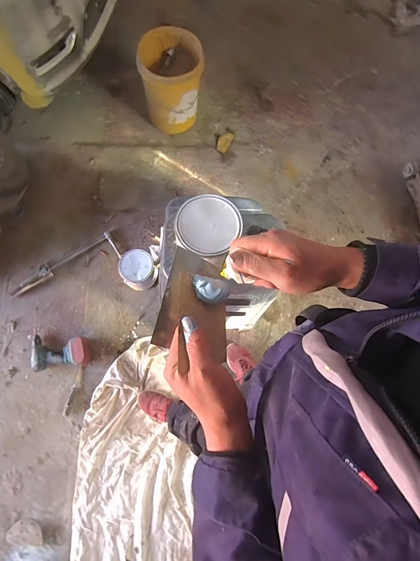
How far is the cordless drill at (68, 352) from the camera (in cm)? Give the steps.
Edges: (31, 352), (90, 356)
Real span ≈ 26.7 cm
Span in pixels = √((90 − 31)² + (356 − 352)²) = 59 px
Focal length ≈ 300 px
Depth = focal length × real span / span in pixels = 300 × 26.7 / 59 = 135.8 cm
